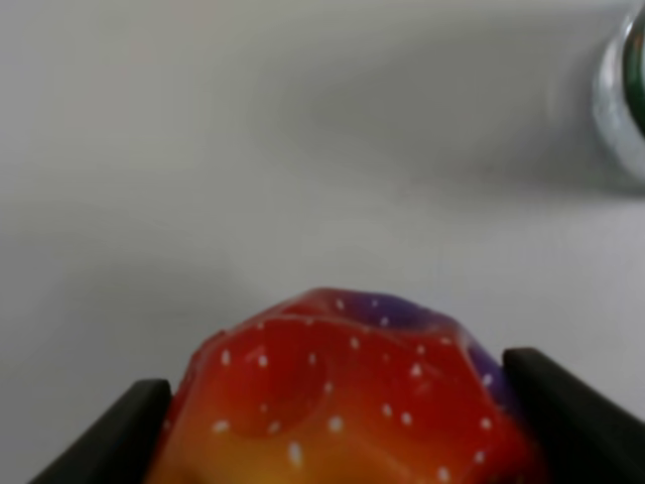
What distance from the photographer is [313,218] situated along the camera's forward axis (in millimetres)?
176

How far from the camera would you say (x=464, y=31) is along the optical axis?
18.1cm

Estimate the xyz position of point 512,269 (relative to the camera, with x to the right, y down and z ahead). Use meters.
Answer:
(0.054, 0.009, 0.173)

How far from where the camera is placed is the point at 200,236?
0.176 metres

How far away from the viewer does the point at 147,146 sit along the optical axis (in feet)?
0.588

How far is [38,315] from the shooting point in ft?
0.573

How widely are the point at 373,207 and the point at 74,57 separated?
3.89 inches

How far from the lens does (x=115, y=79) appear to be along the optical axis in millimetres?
182

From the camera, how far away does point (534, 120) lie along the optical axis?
177 mm

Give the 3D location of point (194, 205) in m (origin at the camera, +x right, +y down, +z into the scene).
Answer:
(-0.037, -0.010, 0.177)

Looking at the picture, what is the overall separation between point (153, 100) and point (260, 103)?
0.103ft

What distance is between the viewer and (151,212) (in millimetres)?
177

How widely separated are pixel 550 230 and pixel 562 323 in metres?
0.026

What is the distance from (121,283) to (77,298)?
0.043 ft

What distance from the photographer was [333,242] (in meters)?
0.175

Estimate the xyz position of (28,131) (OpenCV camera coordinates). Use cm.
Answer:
(-8.5, -3.1, 18.1)

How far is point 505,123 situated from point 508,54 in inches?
0.80

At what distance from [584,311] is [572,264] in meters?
0.013
